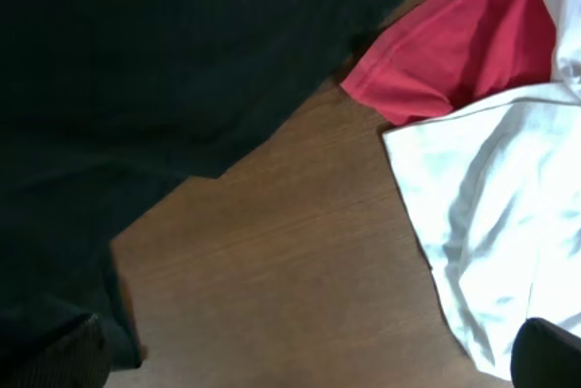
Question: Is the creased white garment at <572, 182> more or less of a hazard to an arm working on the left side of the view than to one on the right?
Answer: less

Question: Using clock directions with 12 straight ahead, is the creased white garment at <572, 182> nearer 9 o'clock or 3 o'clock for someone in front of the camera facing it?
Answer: 9 o'clock

